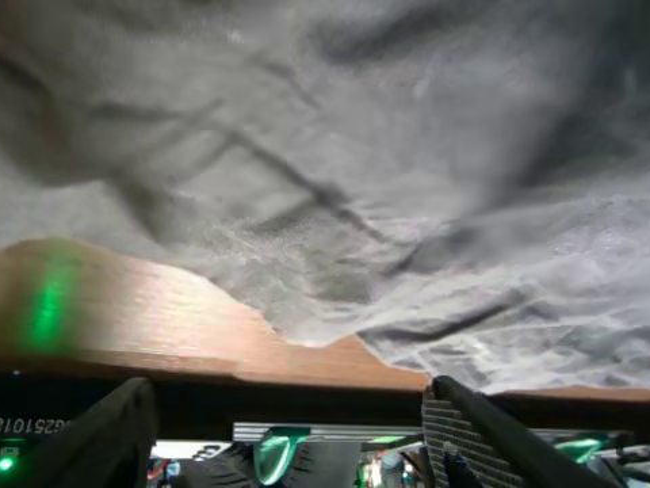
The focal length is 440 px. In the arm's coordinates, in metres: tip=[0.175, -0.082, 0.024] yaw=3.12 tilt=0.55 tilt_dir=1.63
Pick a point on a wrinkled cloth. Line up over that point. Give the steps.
Wrinkled cloth: pixel (424, 168)
Going straight down, the gripper lands at: (279, 241)
Offset right in the picture ≈ 0.031 m
Offset up in the picture ≈ 0.028 m
Picture right, in the arm's axes = (cos(yaw), sin(yaw)) = (cos(3.12), sin(3.12)) = (-1.000, 0.022)
Picture up, in the arm's axes = (-sin(yaw), cos(yaw)) = (-0.022, -1.000)
Move = offset right · picture right + offset up · picture up = 0.031 · (-1.000, 0.022) + 0.028 · (-0.022, -1.000) = (-0.032, -0.027) m
New position = tip + move = (0.175, -0.082) + (-0.032, -0.027) = (0.143, -0.109) m
Distance to move = √((-0.032)² + (-0.027)²) = 0.042 m
Lined up before moving (within 0.02 m)? 0.042 ≥ 0.02, so no
